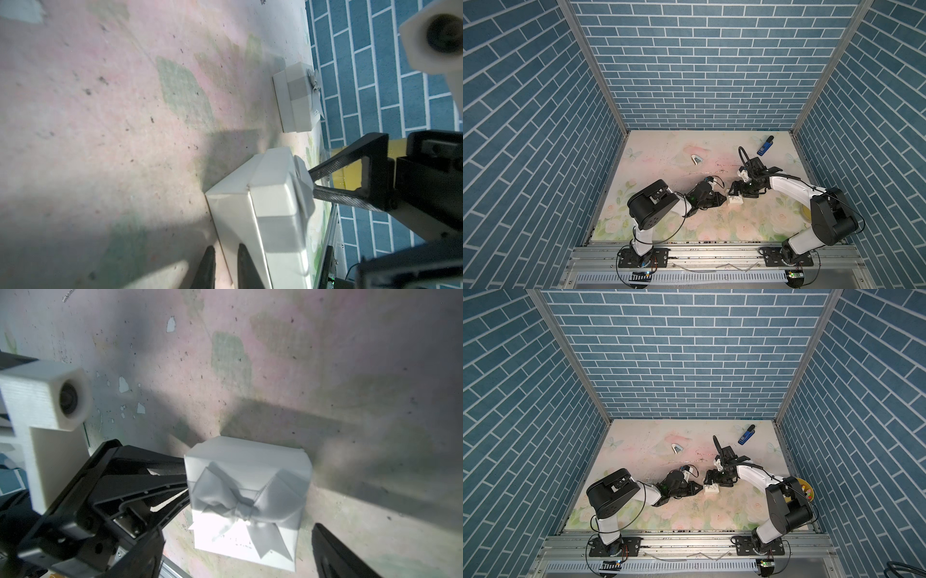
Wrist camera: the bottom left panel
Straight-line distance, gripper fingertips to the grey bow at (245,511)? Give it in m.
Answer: 0.013 m
